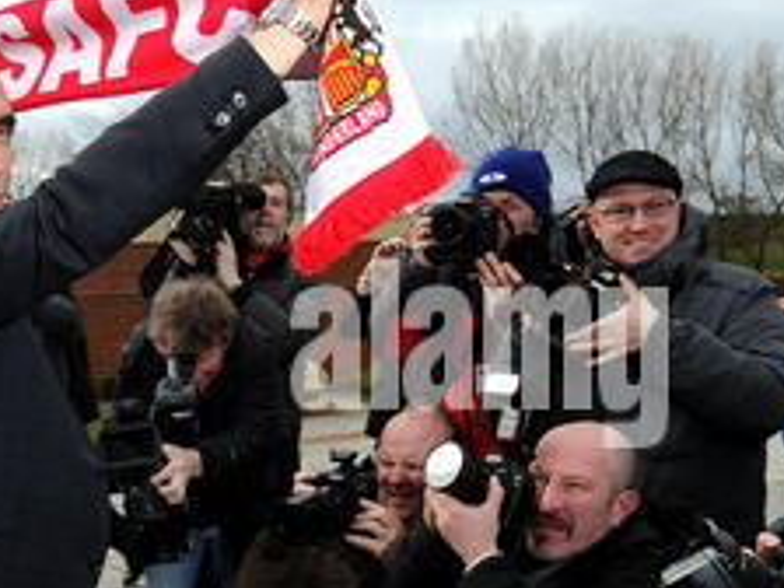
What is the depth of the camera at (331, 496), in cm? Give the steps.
Opposite edges: (288, 539), (372, 456)
Actual size ≈ 30.5 cm
Size in pixels = √((372 − 288)² + (539 − 456)²) = 118 px
Focal length ≈ 1030 px
Depth = focal length × actual size ÷ size in pixels = 1030 × 30.5 ÷ 118 = 266.2 cm
